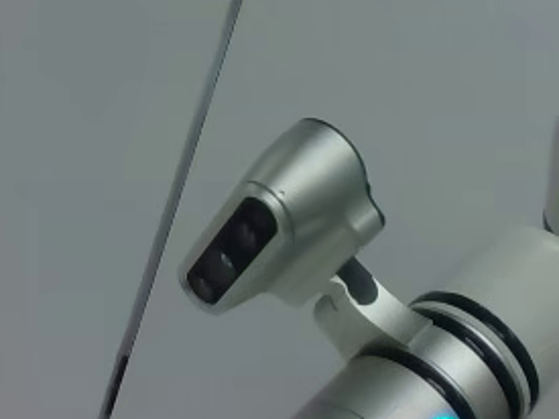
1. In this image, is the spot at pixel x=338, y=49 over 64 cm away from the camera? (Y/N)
Y
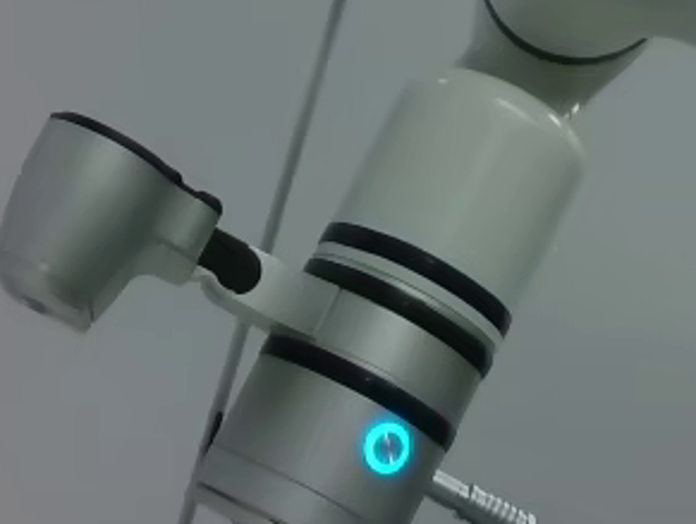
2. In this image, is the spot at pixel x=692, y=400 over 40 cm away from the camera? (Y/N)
Y
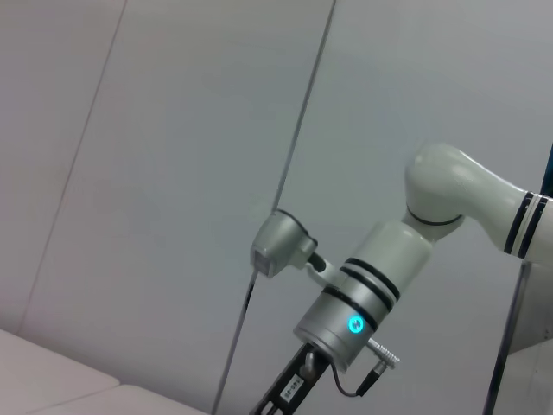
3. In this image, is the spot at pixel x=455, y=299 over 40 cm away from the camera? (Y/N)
Y
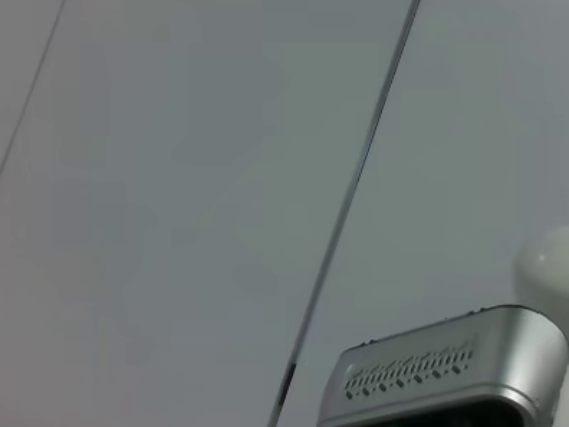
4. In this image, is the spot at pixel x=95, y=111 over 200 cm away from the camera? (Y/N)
N
